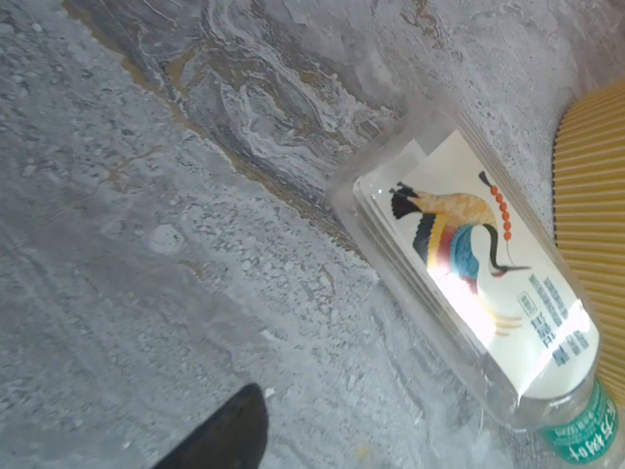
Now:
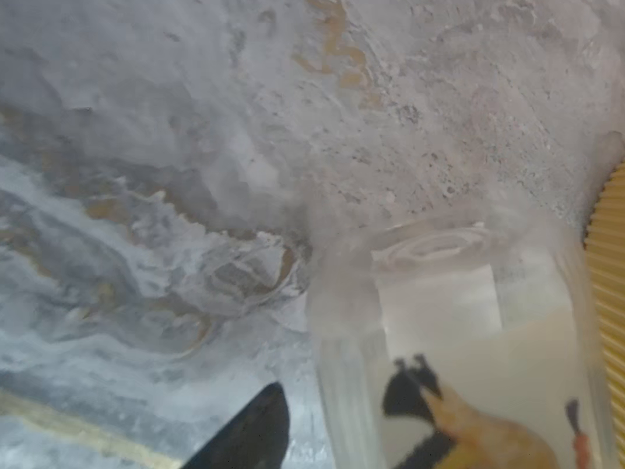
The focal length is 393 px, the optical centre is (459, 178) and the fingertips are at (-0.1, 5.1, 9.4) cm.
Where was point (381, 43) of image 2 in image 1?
[443, 15]
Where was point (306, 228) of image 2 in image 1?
[405, 109]
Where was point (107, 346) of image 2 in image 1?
[305, 154]
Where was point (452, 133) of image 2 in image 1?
[480, 71]
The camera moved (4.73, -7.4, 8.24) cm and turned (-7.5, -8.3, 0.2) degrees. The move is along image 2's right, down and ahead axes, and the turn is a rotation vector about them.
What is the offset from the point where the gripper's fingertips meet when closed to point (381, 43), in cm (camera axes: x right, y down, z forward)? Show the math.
In image 1: (443, 15)
Lens distortion: small
Without the rotation = (443, 15) rotated by (7.5, 8.3, -0.2) degrees = (500, -50)
Disparity in x = 500 - 381 = 119 px
Pixels from centre = 500 - 459 = 41 px
Depth = (focal length * move right - pixels from centre * move ahead) / disparity = (393 * 4.73 - 41 * 8.24) / 119 = (1858.89 - 337.84) / 119 = 1521.05 / 119 = 12.8 cm
Right of the camera ~ -2.6 cm
Down from the camera ~ -4.1 cm
Offset = (right, down, depth) - fingertips = (-2.6, -4.1, 12.8) - (-0.1, 5.1, 9.4) = (-2.5, -9.2, 3.4) cm
Between the fingers? no
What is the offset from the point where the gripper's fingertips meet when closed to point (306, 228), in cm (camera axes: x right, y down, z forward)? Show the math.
In image 1: (405, 109)
Lens distortion: small
Without the rotation = (405, 109) rotated by (7.5, 8.3, -0.2) degrees = (461, 55)
Disparity in y = 55 - 228 = -173 px
Pixels from centre = 55 - 178 = -123 px
Depth = (focal length * move down - pixels from centre * move ahead) / disparity = (393 * (-7.4) - (-123) * 8.24) / (-173) = (-2908.2 - (-1013.52)) / (-173) = -1894.68 / (-173) = 11.0 cm
Right of the camera = (x - centre x) * depth / focal length = (306 - 459) * 11.0 / 393 = -4.3 cm
Down from the camera = (y - centre y) * depth / focal length = (228 - 178) * 11.0 / 393 = 1.4 cm
Offset = (right, down, depth) - fingertips = (-4.3, 1.4, 11.0) - (-0.1, 5.1, 9.4) = (-4.2, -3.7, 1.6) cm
Between the fingers? no
